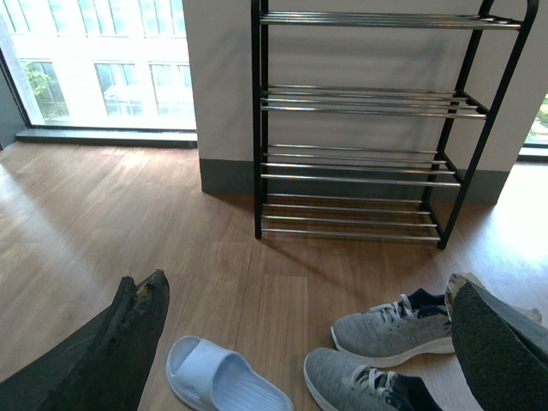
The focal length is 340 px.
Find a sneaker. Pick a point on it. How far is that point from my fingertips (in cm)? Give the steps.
Where the fingertips would meet: at (303, 282), depth ≈ 10.2 cm
Sneaker: at (383, 336), depth ≈ 59.8 cm
Ahead = object depth - fingertip depth = 59.8 - 10.2 = 49.6 cm
Right of the fingertips ≈ 18.3 cm
Down from the fingertips ≈ 19.9 cm
Distance = √(ahead² + right² + down²) = √(49.6² + 18.3² + 19.9²) = 56.5 cm
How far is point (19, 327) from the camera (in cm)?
67.1
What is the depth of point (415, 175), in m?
1.02
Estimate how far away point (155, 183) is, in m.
1.16
